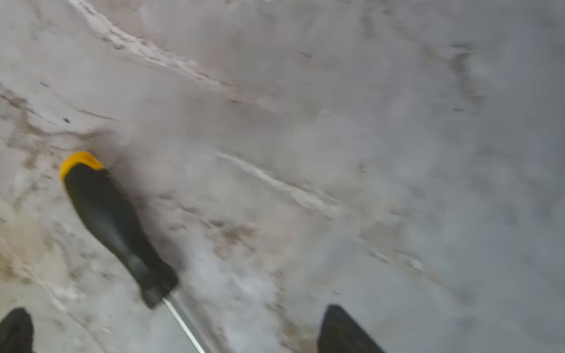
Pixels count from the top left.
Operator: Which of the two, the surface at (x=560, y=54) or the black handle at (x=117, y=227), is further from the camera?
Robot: the surface at (x=560, y=54)
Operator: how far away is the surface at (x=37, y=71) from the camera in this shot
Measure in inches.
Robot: ~8.3 inches
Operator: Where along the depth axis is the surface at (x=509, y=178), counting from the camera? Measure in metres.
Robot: ~0.220 metres
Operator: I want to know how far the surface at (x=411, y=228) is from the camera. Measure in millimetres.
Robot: ~216 millimetres
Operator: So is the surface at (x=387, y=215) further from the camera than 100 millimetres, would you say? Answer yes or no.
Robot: yes
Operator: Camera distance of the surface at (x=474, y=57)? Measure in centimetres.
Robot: ~22.4 centimetres
